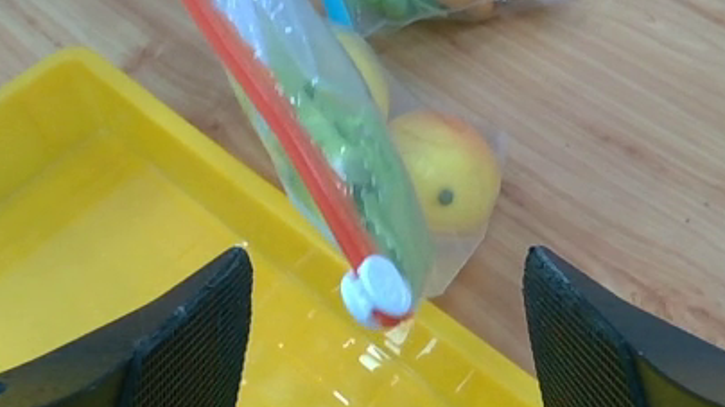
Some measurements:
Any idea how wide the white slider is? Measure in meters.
0.016 metres, roughly.
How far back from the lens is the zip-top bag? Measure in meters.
I'd estimate 0.207 metres.
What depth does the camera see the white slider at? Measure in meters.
Close to 0.174 metres.
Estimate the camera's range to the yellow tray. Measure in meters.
Somewhere near 0.395 metres.
